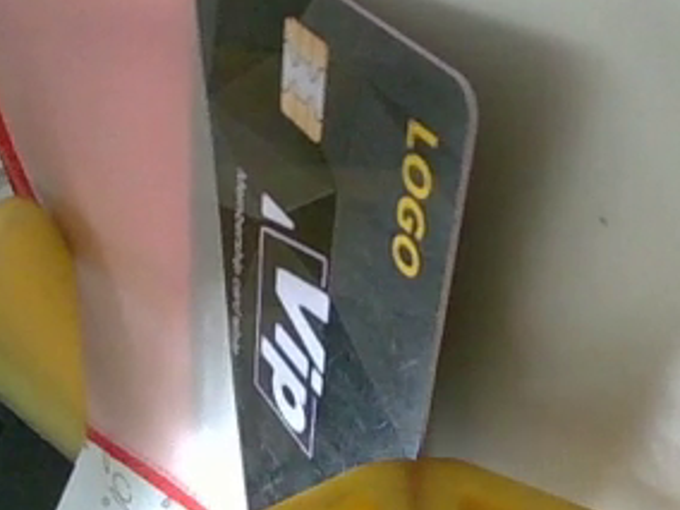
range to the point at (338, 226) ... 100 mm
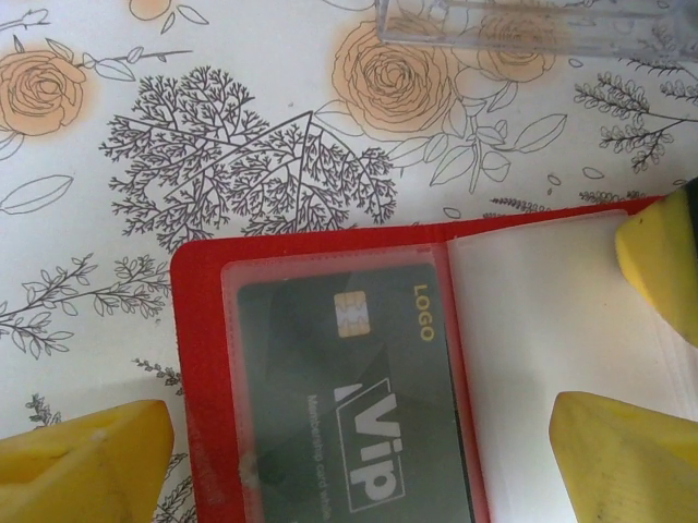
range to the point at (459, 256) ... 120 mm
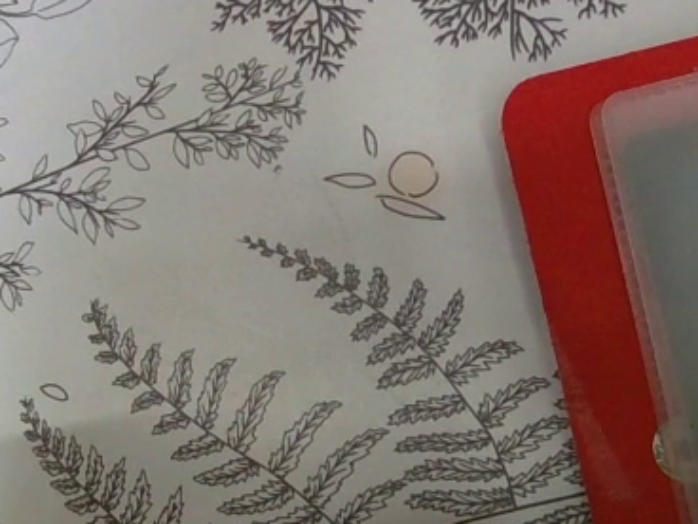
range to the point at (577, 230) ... 105 mm
